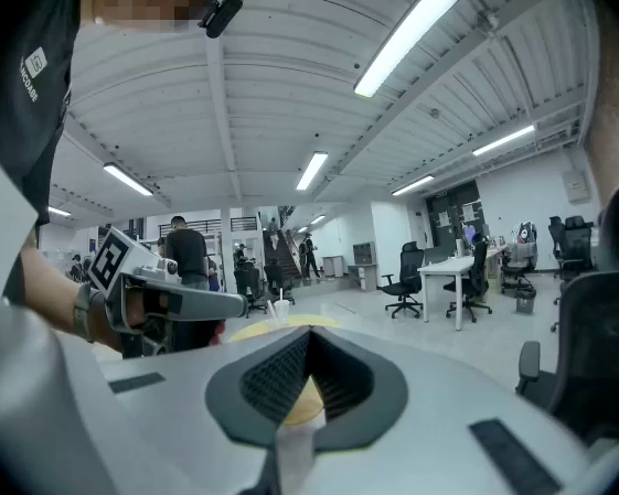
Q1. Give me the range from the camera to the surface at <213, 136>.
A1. 183.0 centimeters.

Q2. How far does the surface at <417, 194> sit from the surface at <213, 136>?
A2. 561.7 centimeters.

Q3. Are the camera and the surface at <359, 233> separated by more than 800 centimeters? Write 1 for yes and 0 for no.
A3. 0

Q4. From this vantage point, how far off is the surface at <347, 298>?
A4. 373.8 centimeters.

